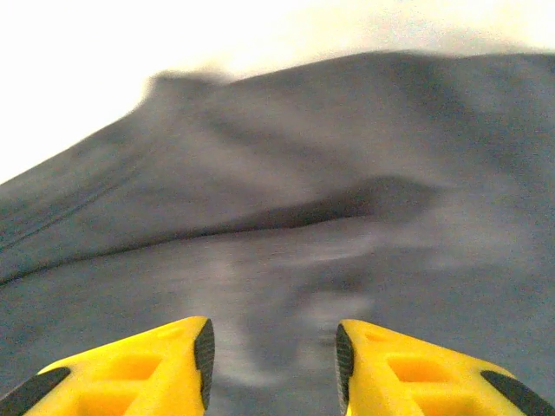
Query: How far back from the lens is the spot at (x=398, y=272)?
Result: 18.3 cm.
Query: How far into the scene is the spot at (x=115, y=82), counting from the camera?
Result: 14.7 cm.
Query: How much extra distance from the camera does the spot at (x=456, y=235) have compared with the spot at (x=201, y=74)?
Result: 3.4 cm.
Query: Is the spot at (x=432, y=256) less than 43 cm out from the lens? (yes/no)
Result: Yes.
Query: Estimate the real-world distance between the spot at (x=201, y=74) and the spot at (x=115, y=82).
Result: 3.7 cm.
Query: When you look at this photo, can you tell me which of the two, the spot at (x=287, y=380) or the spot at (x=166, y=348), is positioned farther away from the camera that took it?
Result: The spot at (x=287, y=380).
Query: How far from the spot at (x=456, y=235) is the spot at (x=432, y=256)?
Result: 1.8 cm.
